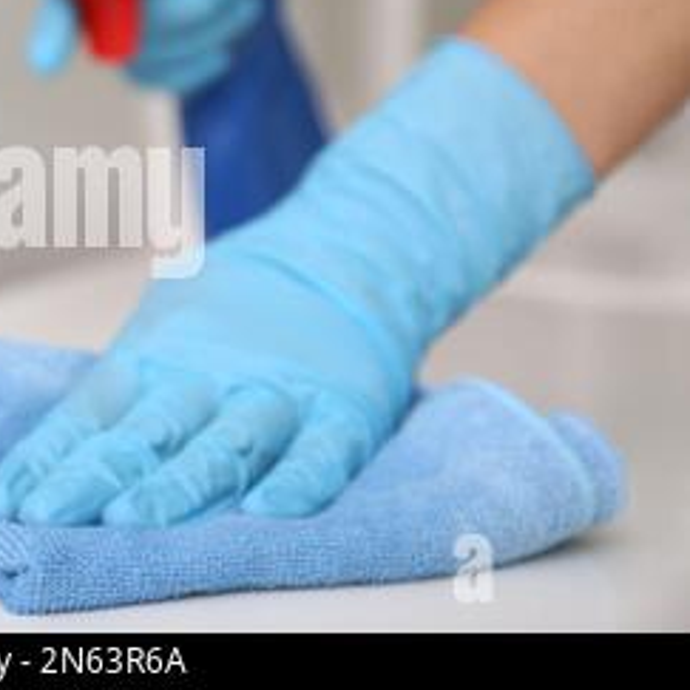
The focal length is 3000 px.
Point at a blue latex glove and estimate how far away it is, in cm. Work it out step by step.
Pixel: (305, 313)
Endpoints: (32, 523), (549, 109)
Apparent span = √((549 − 32)² + (523 − 109)²) = 662 px
Actual span ≈ 22.8 cm
Distance = focal length × actual span / apparent span = 3000 × 22.8 / 662 = 103.3 cm
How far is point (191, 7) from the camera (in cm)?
124.5
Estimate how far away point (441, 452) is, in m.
0.997
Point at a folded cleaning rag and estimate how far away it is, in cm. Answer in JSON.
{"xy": [228, 549], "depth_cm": 93.2}
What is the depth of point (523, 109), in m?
1.057
